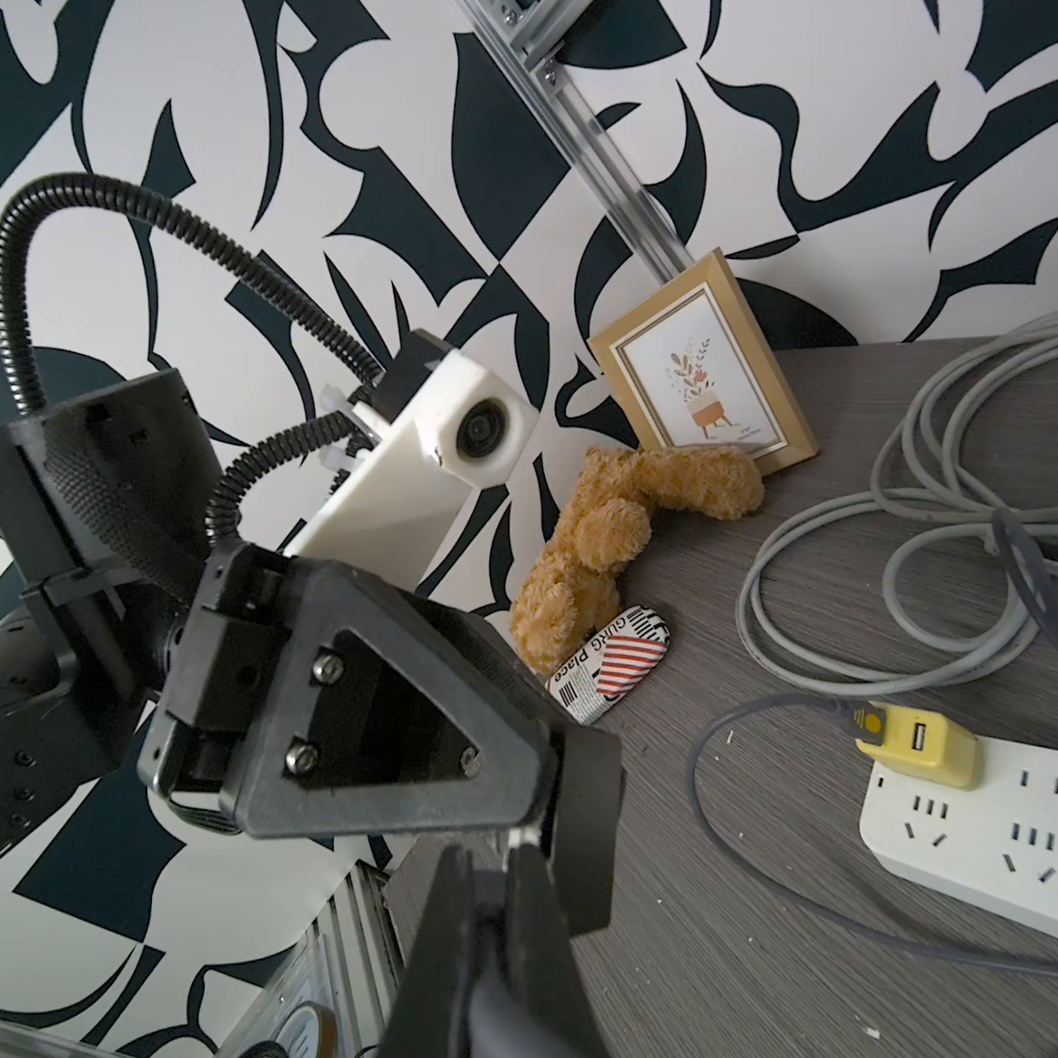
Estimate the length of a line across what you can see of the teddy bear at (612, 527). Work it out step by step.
Physical size ≈ 24.3 cm
Opposite edges: (511, 609), (715, 445)
Size in pixels = √((715 - 511)² + (609 - 445)²) = 262 px
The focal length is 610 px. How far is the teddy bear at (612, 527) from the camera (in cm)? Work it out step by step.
Depth = focal length · physical size / size in pixels = 610 · 24.3 / 262 = 56.6 cm
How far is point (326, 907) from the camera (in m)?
0.700
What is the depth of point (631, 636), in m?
0.551
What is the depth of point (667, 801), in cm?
46.6
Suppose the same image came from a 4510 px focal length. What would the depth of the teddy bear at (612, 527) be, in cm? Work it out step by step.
Depth = focal length · physical size / size in pixels = 4510 · 24.3 / 262 = 418.3 cm
